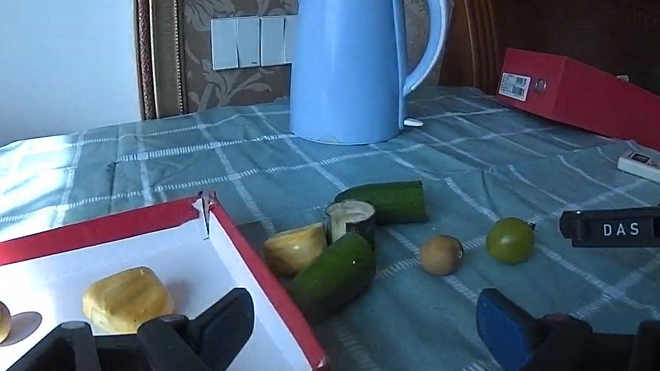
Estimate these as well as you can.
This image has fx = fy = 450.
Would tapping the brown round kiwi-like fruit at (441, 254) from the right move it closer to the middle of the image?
Yes
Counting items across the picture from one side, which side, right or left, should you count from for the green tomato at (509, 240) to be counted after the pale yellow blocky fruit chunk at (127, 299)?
Left
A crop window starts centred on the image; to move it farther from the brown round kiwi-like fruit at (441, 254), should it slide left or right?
Left
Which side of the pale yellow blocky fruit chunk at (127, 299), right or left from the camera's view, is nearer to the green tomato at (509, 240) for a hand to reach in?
Right
